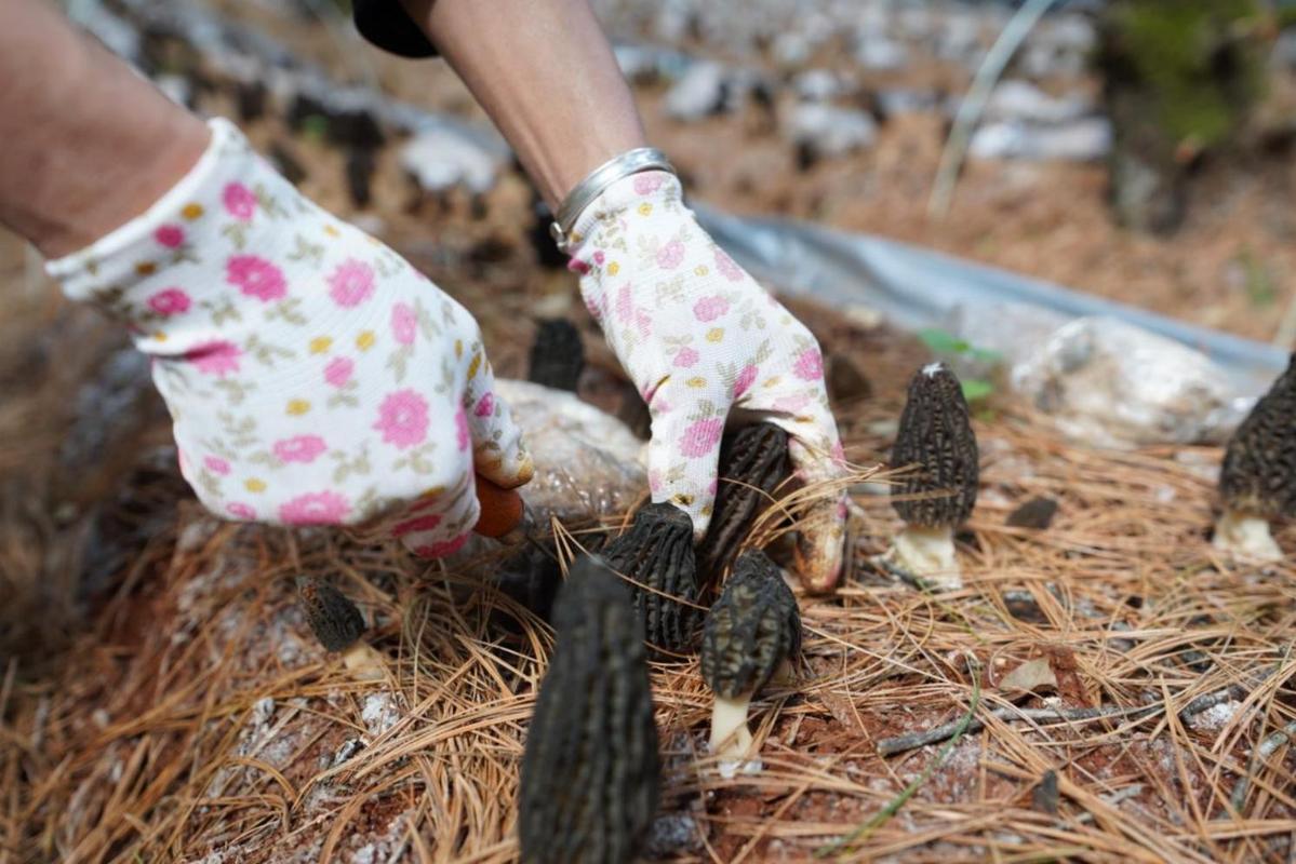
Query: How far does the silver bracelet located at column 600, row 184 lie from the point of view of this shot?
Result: 453 millimetres
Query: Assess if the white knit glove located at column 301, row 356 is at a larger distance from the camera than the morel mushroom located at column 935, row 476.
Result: no
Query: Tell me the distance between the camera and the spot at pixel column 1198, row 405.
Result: 619 millimetres
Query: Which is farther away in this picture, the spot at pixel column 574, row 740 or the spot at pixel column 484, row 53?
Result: the spot at pixel column 484, row 53
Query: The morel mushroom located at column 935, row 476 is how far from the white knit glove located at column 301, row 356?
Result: 276 millimetres
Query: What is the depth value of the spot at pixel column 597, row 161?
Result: 457 millimetres
